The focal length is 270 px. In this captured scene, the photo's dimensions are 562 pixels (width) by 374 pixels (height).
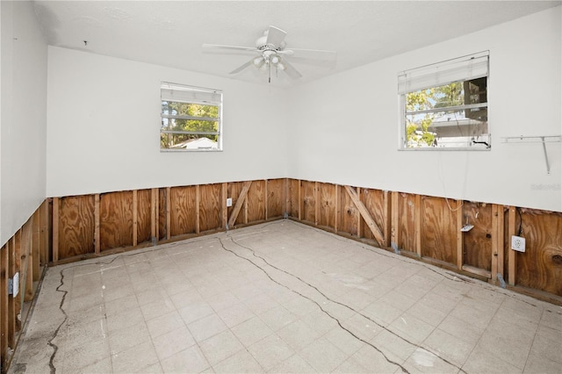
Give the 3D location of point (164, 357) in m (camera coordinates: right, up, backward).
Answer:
(-0.82, -1.21, -1.91)

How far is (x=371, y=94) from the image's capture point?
13.7 ft

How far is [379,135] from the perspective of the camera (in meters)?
4.11

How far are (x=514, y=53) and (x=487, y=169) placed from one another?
1225mm

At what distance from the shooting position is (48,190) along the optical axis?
3.45 meters

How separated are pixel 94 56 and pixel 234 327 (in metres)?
3.90

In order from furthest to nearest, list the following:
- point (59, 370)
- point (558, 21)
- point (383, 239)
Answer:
1. point (383, 239)
2. point (558, 21)
3. point (59, 370)

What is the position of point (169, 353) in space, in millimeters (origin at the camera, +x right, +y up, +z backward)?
(-805, -1206, -1954)

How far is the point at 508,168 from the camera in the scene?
2.90 meters

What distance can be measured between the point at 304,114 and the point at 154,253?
144 inches

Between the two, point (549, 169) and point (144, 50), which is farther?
point (144, 50)

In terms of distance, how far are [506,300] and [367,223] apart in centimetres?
194

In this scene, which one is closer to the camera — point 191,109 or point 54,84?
point 54,84

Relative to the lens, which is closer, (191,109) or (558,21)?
(558,21)

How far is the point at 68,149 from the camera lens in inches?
140

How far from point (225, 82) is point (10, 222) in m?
3.83

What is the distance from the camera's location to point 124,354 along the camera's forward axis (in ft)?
6.40

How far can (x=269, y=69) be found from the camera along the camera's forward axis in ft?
10.6

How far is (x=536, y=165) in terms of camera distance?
2.72 metres

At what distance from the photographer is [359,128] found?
14.4ft

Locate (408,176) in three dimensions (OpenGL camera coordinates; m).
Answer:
(1.79, 0.15, -3.78)

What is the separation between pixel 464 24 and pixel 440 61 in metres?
0.50

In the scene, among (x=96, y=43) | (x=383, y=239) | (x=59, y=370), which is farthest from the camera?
(x=383, y=239)
